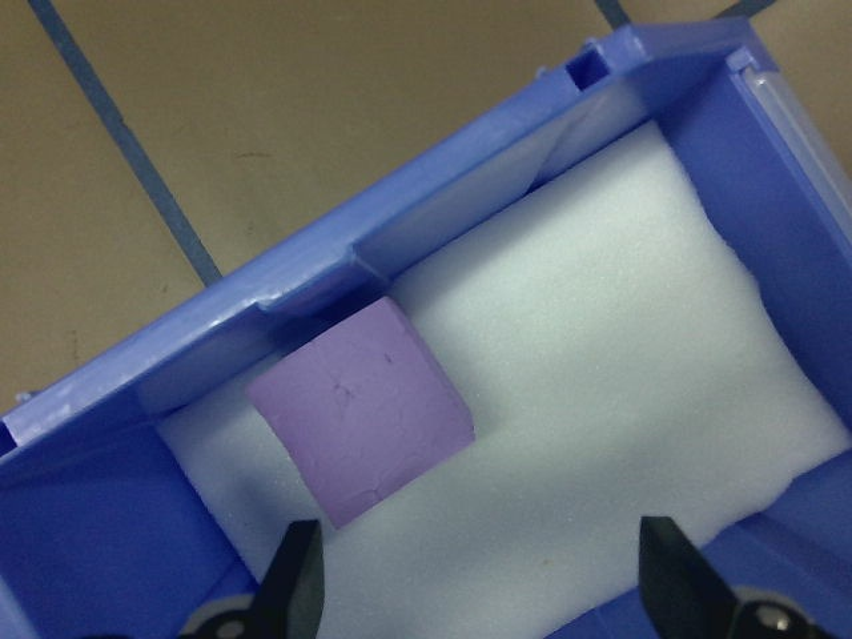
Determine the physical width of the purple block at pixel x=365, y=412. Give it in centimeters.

5.9 cm.

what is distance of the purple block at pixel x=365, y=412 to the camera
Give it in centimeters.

20.9 cm.

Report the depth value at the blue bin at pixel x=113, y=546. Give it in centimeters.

21.4 cm.

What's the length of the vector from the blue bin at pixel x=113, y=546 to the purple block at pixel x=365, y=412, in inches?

4.0 in.

